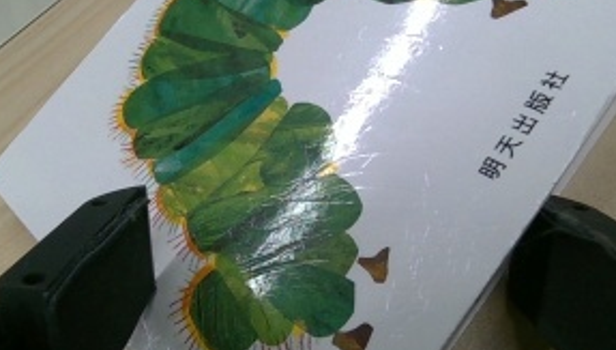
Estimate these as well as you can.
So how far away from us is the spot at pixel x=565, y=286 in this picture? About 7.8 cm.
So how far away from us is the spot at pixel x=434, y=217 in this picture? About 8.2 cm.
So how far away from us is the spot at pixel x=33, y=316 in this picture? About 5.9 cm.
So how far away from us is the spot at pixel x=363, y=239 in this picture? About 8.3 cm.
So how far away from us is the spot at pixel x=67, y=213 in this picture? About 10.6 cm.
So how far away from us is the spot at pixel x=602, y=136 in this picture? About 12.0 cm.
